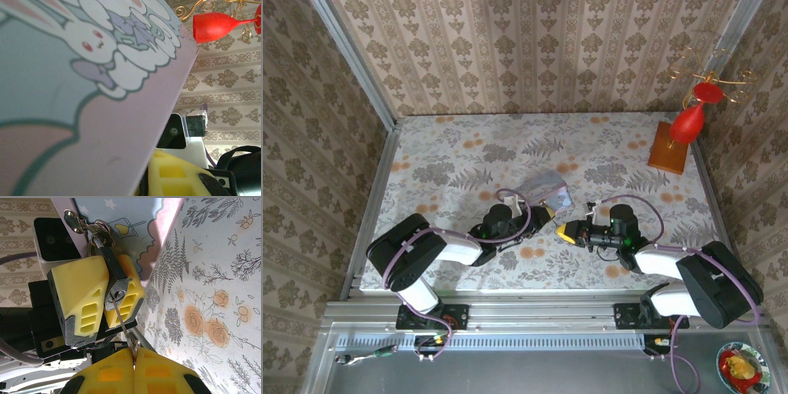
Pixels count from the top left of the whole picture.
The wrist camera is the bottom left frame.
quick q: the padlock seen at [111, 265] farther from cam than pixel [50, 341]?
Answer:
Nope
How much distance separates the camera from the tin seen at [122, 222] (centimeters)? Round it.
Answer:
The tin seen at [122, 222] has a depth from the camera of 9cm.
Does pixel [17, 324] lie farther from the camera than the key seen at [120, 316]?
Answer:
Yep
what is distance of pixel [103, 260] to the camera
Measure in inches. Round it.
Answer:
Pixel [103, 260] is at a depth of 3in.
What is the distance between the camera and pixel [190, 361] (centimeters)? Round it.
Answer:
From the lens, pixel [190, 361] is about 23cm away.
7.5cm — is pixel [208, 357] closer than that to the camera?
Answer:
Nope
